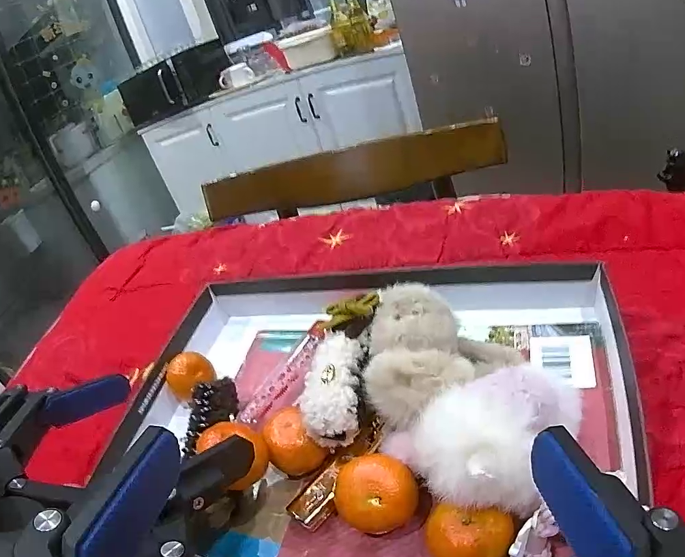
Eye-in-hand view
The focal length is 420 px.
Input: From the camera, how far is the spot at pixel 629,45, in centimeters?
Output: 74.8 cm
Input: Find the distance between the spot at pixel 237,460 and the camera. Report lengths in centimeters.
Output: 15.1 cm
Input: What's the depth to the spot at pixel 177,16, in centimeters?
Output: 172.7 cm
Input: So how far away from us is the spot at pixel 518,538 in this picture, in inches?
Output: 5.3 in
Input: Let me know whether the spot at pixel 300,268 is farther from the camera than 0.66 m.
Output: No
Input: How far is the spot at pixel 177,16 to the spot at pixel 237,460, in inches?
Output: 89.4 in
